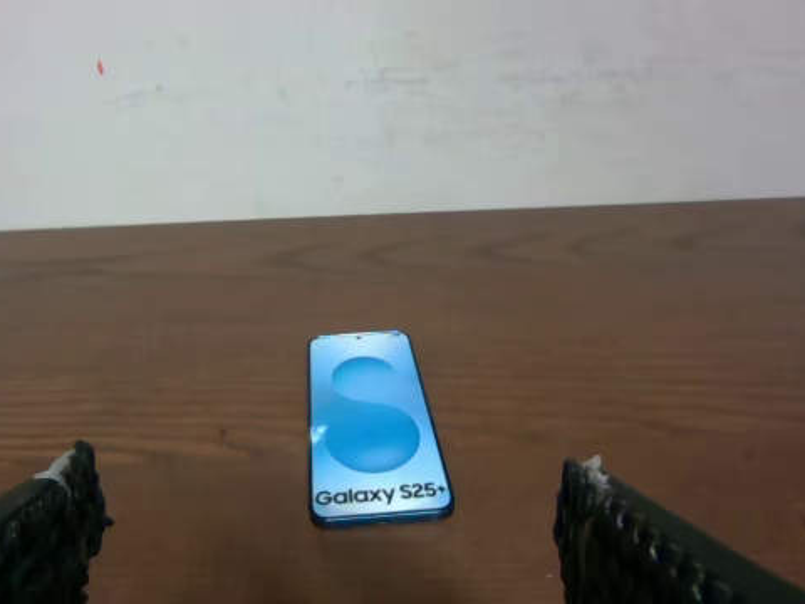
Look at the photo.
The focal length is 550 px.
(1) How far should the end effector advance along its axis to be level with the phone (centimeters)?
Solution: roughly 15.4 centimetres
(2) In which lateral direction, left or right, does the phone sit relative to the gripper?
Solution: right
